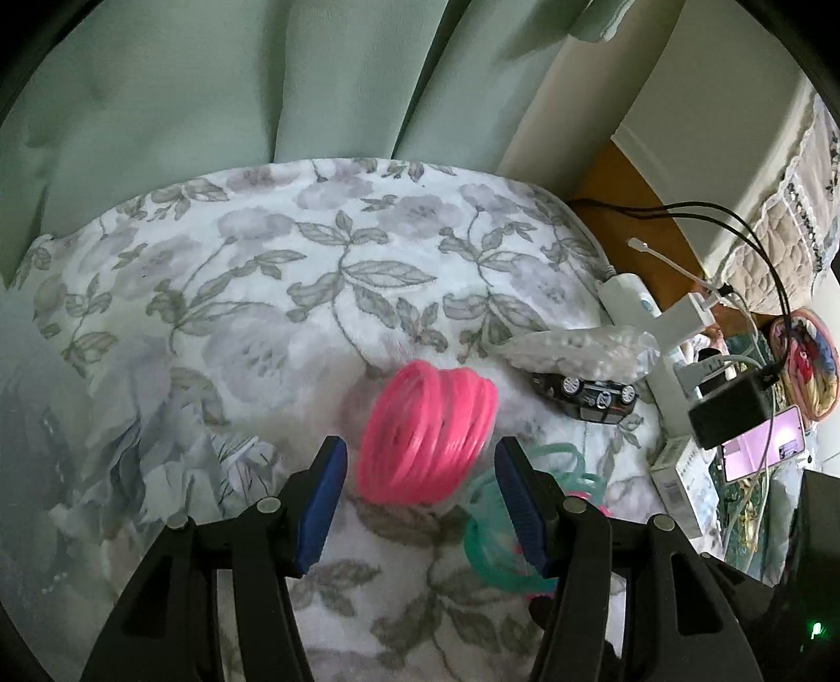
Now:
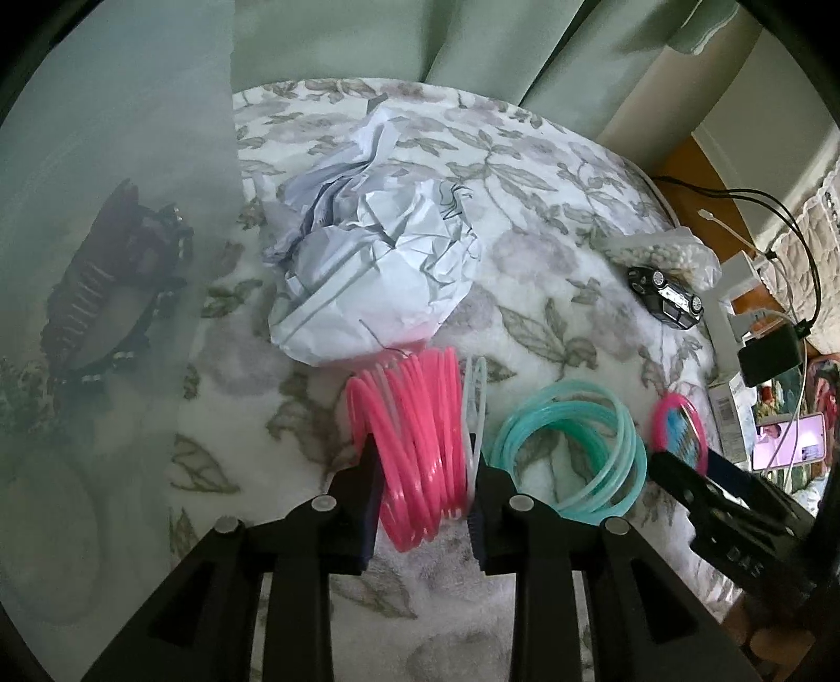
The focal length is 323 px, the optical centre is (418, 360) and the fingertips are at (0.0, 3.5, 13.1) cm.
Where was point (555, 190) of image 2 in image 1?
[432, 279]
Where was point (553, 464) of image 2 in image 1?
[437, 641]
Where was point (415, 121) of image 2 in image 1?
[259, 226]
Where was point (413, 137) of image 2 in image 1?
[253, 255]
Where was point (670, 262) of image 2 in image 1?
[582, 373]
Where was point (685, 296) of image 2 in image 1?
[612, 389]
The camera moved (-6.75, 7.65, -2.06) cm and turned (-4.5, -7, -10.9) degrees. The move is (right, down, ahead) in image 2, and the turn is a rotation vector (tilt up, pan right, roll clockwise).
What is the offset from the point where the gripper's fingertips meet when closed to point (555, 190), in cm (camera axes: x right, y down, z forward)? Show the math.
In image 1: (432, 279)
Lens distortion: too large to triangulate
Depth by eye ≈ 22.6 cm
Right of the camera ≈ 11.4 cm
Down from the camera ≈ -14.3 cm
From the fingertips = (right, down, depth) - fingertips = (11.4, -14.3, 22.6) - (0.0, 3.5, 13.1) = (11.4, -17.8, 9.5) cm
Between the fingers? no
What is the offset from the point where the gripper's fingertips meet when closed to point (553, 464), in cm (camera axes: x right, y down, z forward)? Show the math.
In image 1: (437, 641)
Lens distortion: too large to triangulate
Depth by eye ≈ 14.1 cm
Right of the camera ≈ 6.5 cm
Down from the camera ≈ 5.0 cm
From the fingertips = (right, down, depth) - fingertips = (6.5, 5.0, 14.1) - (0.0, 3.5, 13.1) = (6.5, 1.5, 1.0) cm
Between the fingers? no
